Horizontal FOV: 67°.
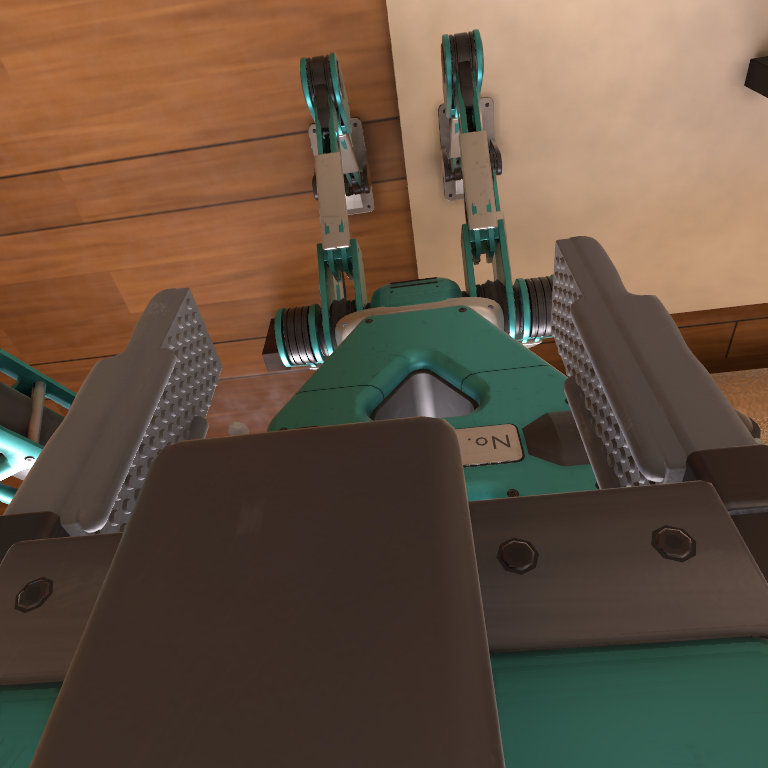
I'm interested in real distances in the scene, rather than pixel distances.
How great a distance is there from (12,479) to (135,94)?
145.0 centimetres

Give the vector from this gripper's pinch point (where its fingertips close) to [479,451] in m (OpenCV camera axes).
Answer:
(0.081, 0.076, 0.314)

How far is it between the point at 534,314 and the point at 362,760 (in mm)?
747

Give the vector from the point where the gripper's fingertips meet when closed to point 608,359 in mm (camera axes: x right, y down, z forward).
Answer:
(44, 16, -50)

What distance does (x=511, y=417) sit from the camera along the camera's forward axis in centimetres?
49.7

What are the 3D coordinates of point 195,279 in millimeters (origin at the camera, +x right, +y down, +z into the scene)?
(-486, -270, 1480)

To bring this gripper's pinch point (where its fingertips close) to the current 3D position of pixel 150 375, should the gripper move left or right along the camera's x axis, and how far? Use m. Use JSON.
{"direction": "left", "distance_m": 0.048}

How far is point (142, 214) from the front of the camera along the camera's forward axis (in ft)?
4.479

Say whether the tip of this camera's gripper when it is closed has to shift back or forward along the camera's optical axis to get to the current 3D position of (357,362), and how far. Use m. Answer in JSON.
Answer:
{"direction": "forward", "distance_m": 0.430}

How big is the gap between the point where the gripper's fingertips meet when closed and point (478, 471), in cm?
32.3

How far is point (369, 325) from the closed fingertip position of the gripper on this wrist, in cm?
48.0

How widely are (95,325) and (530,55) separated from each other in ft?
4.150

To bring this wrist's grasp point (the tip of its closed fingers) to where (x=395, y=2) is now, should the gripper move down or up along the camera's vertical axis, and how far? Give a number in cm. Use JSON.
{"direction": "up", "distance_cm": 69.7}

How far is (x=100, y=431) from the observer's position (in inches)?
4.37

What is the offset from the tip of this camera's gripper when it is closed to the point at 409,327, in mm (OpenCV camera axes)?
(30, -40, 464)

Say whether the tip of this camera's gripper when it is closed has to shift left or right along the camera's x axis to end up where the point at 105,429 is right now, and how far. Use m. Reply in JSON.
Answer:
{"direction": "left", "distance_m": 0.052}

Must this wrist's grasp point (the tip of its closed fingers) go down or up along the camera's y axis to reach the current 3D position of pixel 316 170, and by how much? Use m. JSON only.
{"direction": "up", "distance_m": 0.277}

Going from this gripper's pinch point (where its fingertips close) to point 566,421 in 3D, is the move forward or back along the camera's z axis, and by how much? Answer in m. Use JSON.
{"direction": "forward", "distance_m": 0.317}

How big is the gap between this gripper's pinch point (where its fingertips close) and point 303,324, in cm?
63.0

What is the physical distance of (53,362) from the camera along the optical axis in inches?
65.17
